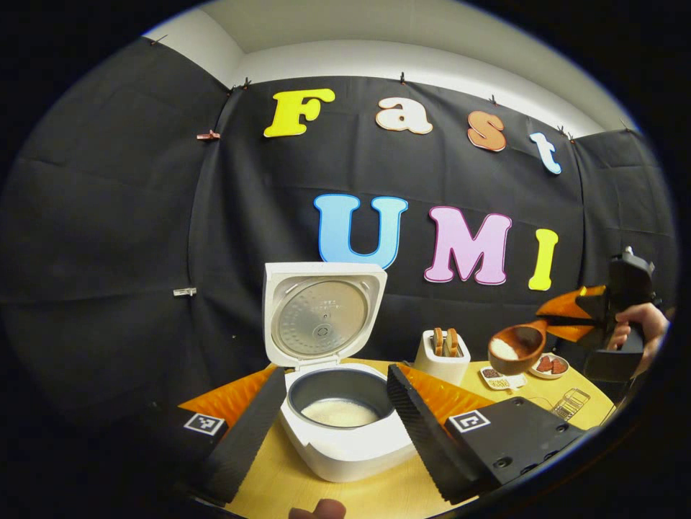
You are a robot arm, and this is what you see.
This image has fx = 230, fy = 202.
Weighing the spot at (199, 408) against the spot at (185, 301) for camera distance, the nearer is the spot at (199, 408).
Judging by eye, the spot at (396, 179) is 0.79m from the camera.
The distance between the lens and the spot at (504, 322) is 0.74m.
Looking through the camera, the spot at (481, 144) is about 0.74m away.
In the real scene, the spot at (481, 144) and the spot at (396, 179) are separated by 0.45m, point to point.
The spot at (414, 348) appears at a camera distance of 0.80m.
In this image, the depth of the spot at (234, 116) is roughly 0.80m.
